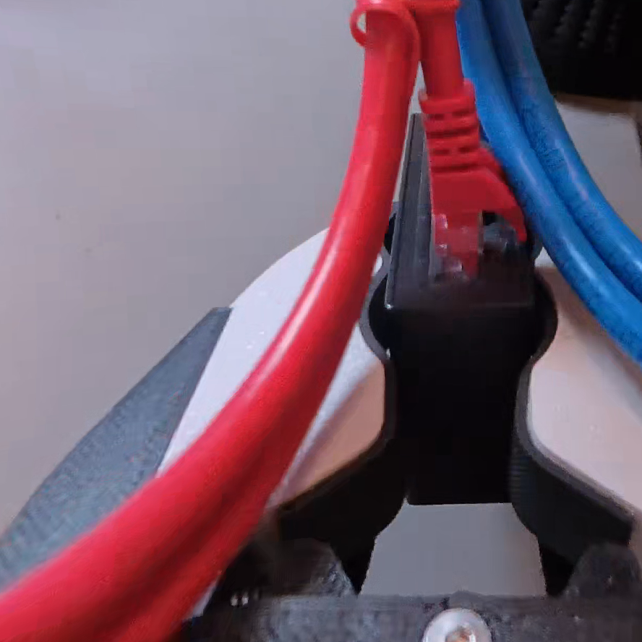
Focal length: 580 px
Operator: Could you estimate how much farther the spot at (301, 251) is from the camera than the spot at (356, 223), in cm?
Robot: 4.3 centimetres
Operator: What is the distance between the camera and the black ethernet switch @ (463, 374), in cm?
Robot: 9.2 centimetres
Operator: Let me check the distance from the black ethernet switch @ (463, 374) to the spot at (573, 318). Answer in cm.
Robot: 2.0 centimetres
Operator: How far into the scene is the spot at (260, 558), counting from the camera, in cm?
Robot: 7.0 centimetres
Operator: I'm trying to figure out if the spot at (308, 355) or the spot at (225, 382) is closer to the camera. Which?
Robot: The spot at (308, 355)
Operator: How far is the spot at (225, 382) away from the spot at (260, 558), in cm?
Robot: 2.5 centimetres
